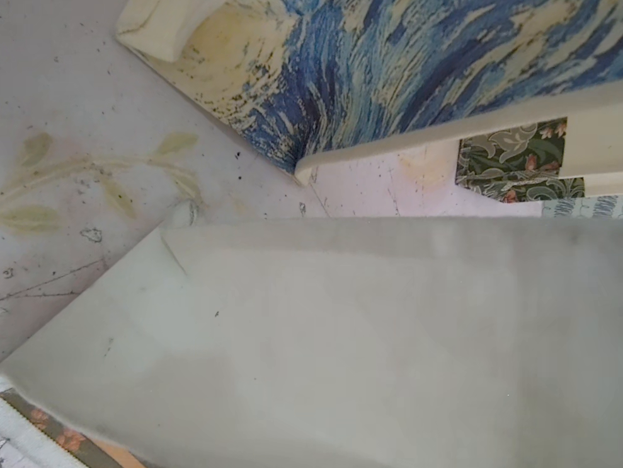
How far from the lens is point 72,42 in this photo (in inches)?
8.36

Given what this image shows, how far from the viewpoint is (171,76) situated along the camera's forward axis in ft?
0.804

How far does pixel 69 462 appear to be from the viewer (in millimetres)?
202

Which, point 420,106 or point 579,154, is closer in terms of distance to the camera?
point 420,106

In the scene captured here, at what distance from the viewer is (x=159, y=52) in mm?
230

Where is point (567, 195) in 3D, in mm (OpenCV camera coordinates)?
(292, -38, 513)

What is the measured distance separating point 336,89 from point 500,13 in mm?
96

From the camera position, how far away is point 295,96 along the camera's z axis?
0.277 m

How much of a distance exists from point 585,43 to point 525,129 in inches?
12.08

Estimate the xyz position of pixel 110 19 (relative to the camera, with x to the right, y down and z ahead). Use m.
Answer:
(-0.105, -0.103, 0.225)

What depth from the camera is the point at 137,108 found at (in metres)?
0.235

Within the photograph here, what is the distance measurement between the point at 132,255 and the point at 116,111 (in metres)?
0.072

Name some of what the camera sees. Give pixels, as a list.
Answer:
- cream side panel (378, 359)

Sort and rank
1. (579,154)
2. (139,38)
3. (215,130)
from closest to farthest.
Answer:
(139,38)
(215,130)
(579,154)

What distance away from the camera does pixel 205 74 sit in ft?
0.821

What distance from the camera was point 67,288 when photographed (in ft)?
0.679

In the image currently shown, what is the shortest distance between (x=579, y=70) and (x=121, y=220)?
222mm

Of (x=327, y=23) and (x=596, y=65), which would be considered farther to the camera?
(x=327, y=23)
